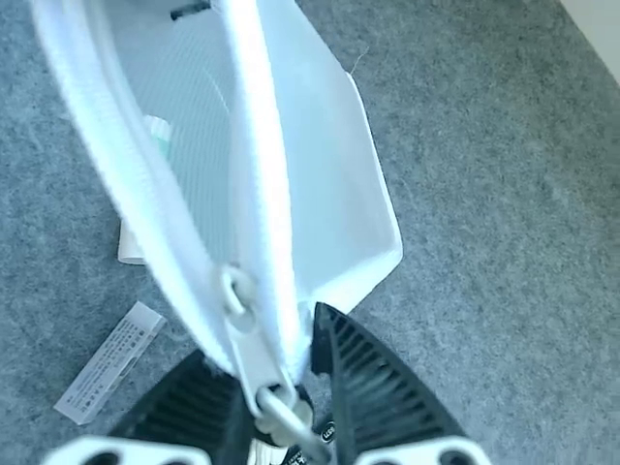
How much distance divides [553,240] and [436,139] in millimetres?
109

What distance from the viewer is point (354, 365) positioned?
3.88 inches

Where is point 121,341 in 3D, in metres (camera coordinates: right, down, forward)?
(-0.098, 0.053, 0.215)

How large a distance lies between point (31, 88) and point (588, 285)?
377 millimetres

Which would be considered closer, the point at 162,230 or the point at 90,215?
the point at 162,230

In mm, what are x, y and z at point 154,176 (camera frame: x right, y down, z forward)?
(-37, -13, 98)

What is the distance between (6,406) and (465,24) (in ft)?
1.263

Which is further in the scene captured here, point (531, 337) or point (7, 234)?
point (531, 337)

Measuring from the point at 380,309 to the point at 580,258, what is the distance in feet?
0.517

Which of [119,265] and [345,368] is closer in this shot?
[345,368]

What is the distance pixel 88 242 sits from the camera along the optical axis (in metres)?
0.237

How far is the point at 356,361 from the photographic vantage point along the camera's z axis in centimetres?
10.0

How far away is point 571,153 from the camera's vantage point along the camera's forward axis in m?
0.333

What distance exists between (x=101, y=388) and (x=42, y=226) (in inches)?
3.66

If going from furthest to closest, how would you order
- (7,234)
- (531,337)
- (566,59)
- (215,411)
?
(566,59)
(531,337)
(7,234)
(215,411)

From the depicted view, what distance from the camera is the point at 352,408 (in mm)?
87

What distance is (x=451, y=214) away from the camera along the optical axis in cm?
29.5

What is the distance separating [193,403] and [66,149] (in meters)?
0.214

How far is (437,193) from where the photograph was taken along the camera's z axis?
296 mm

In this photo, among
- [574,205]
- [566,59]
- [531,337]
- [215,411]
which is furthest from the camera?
[566,59]

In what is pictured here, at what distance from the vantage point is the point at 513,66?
1.123 feet

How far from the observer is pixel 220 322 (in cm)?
9.9

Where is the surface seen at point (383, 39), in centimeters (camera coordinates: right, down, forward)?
(4.6, -14.1, 31.9)
